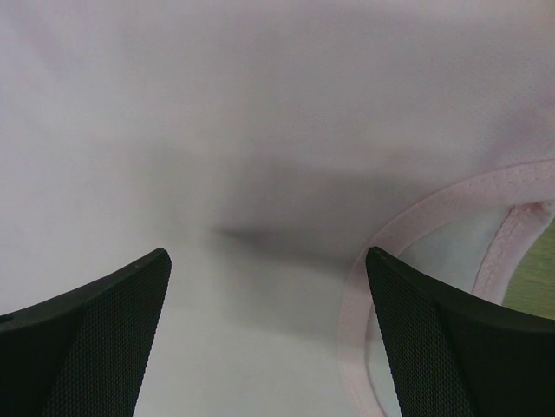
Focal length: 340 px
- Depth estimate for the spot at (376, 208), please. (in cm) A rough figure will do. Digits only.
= 15
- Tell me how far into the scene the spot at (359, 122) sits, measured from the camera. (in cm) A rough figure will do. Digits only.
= 14
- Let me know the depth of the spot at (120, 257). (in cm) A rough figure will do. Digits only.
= 19
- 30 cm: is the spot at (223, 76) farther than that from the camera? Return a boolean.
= False
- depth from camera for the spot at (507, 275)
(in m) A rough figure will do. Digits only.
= 0.14
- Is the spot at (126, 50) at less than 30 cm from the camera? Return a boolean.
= True
